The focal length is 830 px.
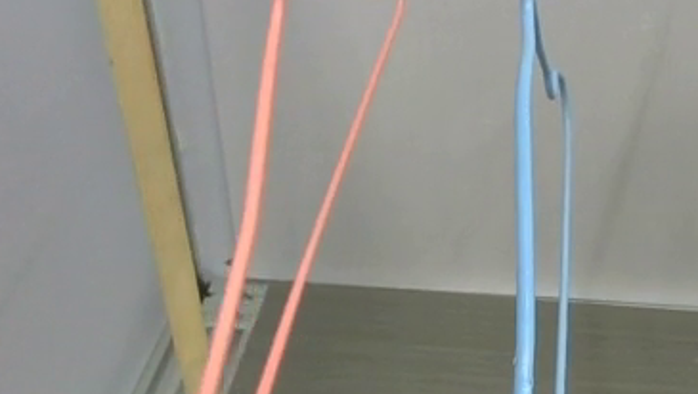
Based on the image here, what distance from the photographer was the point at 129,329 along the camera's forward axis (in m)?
0.69

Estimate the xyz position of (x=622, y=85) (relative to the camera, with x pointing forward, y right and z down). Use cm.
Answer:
(65.5, 22.4, -9.3)

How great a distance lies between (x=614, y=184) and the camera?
2.322 ft

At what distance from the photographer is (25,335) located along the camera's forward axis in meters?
0.57

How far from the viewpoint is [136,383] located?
0.69 meters

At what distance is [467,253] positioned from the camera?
0.78m

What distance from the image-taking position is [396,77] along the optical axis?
0.72 m

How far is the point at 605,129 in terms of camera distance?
68.1 cm

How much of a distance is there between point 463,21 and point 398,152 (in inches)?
5.64

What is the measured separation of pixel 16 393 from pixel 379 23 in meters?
0.38

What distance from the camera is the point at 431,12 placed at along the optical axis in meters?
0.69

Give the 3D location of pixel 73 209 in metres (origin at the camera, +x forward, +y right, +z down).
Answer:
(0.605, -0.179, 0.010)

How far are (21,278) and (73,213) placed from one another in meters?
0.06

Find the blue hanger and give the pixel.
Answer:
[523,169]

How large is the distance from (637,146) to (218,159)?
393mm
